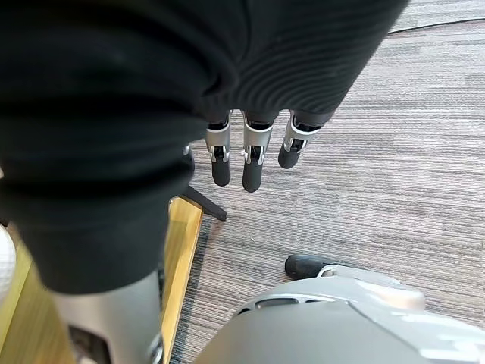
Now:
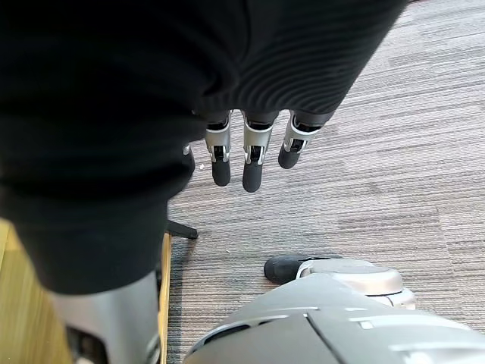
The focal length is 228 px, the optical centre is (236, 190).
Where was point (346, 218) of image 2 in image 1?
[382, 233]
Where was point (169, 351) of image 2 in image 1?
[180, 319]
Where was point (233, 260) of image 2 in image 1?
[255, 249]
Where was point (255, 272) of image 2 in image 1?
[275, 265]
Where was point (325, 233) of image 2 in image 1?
[355, 244]
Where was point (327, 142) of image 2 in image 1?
[379, 151]
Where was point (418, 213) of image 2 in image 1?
[461, 244]
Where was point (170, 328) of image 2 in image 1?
[185, 298]
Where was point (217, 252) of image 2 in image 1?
[241, 237]
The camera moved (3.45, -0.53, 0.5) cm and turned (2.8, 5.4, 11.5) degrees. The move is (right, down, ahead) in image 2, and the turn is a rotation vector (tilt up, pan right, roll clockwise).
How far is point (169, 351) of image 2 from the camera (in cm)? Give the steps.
In image 1: (180, 319)
Lens distortion: small
With the camera's turn undone = (180, 319) rotated by (-2.8, -5.4, -11.5) degrees = (184, 349)
Shift in x = 184 - 169 = 15 px
Pixels from centre = 184 - 236 = -52 px
Depth = (focal length * move right - pixels from centre * move ahead) / shift = (228 * 3.45 - (-52) * 0.5) / 15 = (786.6 - (-26)) / 15 = 812.6 / 15 = 54.2 cm
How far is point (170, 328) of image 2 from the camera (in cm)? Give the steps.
In image 1: (185, 298)
Lens distortion: small
With the camera's turn undone = (185, 298) rotated by (-2.8, -5.4, -11.5) degrees = (185, 325)
Shift in x = 185 - 170 = 15 px
Pixels from centre = 185 - 236 = -51 px
Depth = (focal length * move right - pixels from centre * move ahead) / shift = (228 * 3.45 - (-51) * 0.5) / 15 = (786.6 - (-25.5)) / 15 = 812.1 / 15 = 54.1 cm
